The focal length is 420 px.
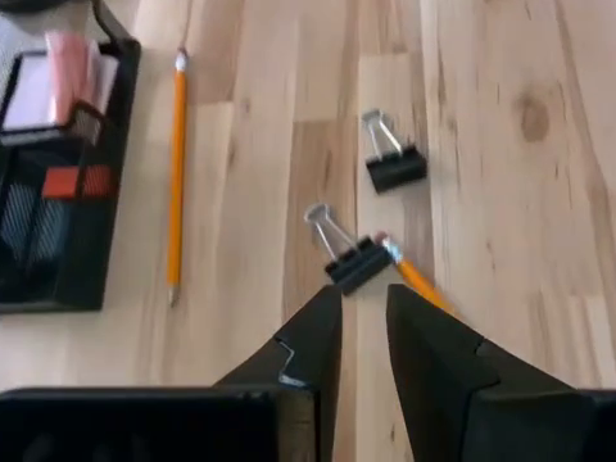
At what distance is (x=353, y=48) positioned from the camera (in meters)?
0.29

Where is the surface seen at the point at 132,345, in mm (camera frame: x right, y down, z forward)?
(-105, 69, 255)

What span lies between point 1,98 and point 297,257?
27.4cm

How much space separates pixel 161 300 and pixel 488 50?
10.49 inches

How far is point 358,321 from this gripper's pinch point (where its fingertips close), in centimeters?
12.9

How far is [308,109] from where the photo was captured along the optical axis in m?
0.28

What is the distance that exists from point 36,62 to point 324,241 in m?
0.26

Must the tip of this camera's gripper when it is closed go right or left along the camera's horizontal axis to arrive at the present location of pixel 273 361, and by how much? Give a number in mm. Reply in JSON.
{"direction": "left", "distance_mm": 22}

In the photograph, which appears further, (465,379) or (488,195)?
(488,195)

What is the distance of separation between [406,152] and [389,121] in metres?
0.03

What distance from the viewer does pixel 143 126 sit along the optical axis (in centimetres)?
30.5

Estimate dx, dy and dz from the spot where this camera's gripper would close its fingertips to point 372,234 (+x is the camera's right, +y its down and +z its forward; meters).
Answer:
(0.022, -0.018, 0.139)

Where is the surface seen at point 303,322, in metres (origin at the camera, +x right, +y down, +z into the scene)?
(-0.001, 0.018, 0.081)

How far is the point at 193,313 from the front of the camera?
0.25 m

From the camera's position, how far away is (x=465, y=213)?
0.24 meters

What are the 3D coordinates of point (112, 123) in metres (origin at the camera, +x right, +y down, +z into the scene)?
(-0.134, -0.074, 0.293)

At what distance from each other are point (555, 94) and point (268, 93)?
0.19 meters

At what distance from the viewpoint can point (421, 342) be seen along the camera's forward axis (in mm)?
75

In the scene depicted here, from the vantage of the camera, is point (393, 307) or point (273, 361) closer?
point (273, 361)

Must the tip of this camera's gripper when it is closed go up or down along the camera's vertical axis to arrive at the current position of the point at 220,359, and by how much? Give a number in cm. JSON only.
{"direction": "down", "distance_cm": 5.4}

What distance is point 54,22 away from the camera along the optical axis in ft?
1.17

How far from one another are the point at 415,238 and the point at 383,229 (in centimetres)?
2.0

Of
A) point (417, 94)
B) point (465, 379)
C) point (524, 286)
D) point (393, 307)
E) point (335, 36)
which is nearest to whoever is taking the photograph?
point (465, 379)

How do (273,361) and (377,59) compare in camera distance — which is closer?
(273,361)

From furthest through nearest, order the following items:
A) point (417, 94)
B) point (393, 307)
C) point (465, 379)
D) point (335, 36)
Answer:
point (335, 36), point (417, 94), point (393, 307), point (465, 379)

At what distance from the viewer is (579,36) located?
10.24 inches

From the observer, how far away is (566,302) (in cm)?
21.4
